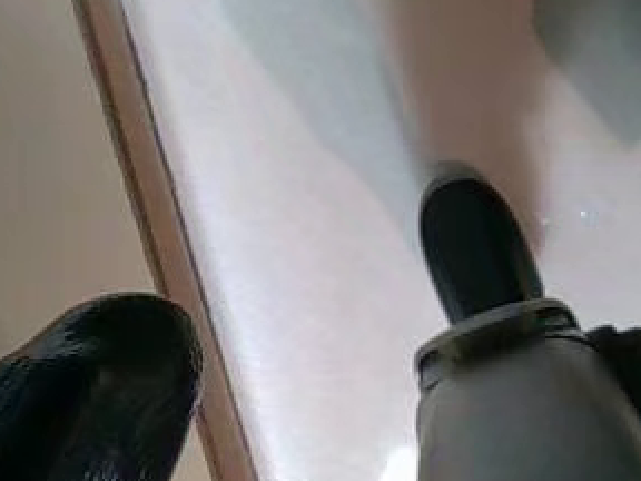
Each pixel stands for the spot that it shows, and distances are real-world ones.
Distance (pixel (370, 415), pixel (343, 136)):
203 millimeters.
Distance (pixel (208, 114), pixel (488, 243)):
216 millimeters.
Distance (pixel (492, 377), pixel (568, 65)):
399 millimeters.
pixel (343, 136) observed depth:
632 millimeters.
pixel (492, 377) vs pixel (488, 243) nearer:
Pixel (492, 377).
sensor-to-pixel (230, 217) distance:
658 millimeters.
